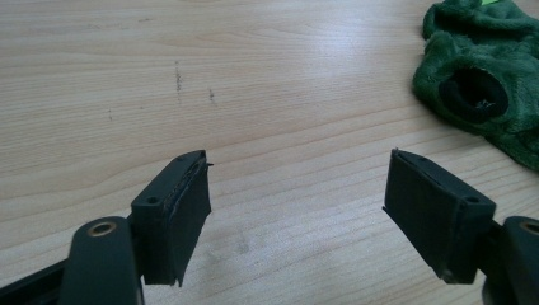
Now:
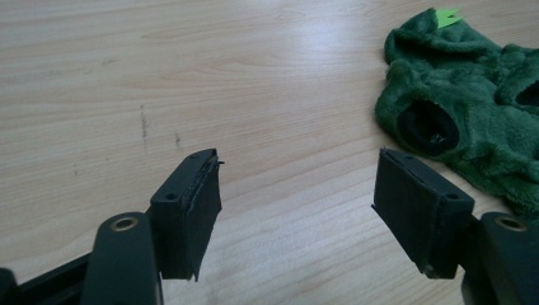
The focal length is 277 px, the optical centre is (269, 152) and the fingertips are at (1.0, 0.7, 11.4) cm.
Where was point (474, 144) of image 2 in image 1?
[521, 116]
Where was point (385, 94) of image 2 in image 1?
[425, 65]
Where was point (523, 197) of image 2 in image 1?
out of view
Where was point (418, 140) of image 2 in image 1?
[462, 106]
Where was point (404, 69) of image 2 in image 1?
[446, 41]
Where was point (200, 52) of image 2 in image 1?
[235, 17]
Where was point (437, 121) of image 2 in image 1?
[484, 87]
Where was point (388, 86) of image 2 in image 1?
[428, 57]
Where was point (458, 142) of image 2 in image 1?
[506, 109]
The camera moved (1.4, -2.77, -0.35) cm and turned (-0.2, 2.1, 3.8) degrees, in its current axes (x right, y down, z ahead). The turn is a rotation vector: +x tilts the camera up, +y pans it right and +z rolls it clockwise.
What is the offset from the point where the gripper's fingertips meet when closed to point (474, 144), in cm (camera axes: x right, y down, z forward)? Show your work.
In image 1: (521, 116)
Lens distortion: small
Corrected for the turn = (521, 116) rotated by (0.2, -2.1, -3.8) degrees = (500, 100)
Disparity in y = 100 − 144 = -44 px
Pixels from centre = 100 − 152 = -52 px
Depth = (focal length × move down − pixels from centre × move ahead) / disparity = (277 × (-2.77) − (-52) × (-0.35)) / (-44) = (-767.29 − 18.2) / (-44) = -785.49 / (-44) = 17.9 cm
Right of the camera ≈ 13.4 cm
Down from the camera ≈ -0.6 cm
From the fingertips = (right, down, depth) − fingertips = (13.4, -0.6, 17.9) − (1.0, 0.7, 11.4) = (12.4, -1.3, 6.5) cm
Between the fingers? no
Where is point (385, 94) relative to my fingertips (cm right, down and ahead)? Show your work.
In image 1: (425, 65)
Lens distortion: small
Corrected for the turn = (425, 65) rotated by (0.2, -2.1, -3.8) degrees = (406, 56)
Disparity in y = 56 − 94 = -38 px
Pixels from centre = 56 − 152 = -96 px
Depth = (focal length × move down − pixels from centre × move ahead) / disparity = (277 × (-2.77) − (-96) × (-0.35)) / (-38) = (-767.29 − 33.6) / (-38) = -800.89 / (-38) = 21.1 cm
Right of the camera = (x − centre x) × depth / focal length = (385 − 269) × 21.1 / 277 = 8.8 cm
Down from the camera = (y − centre y) × depth / focal length = (94 − 152) × 21.1 / 277 = -4.4 cm
From the fingertips = (right, down, depth) − fingertips = (8.8, -4.4, 21.1) − (1.0, 0.7, 11.4) = (7.8, -5.1, 9.7) cm
Between the fingers? no
